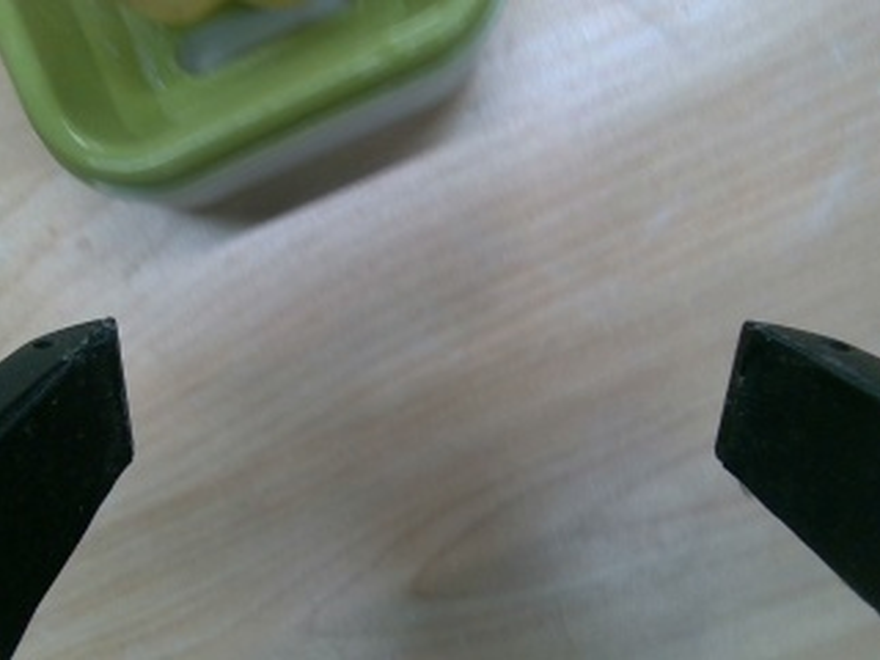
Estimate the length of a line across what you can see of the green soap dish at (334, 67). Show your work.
Physical size ≈ 8.4 cm
Edge pixels: (23, 103), (433, 103)
Apparent size = 433 - 23 = 410 px
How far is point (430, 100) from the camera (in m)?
0.136
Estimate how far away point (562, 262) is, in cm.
13.6
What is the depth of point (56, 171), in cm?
14.4
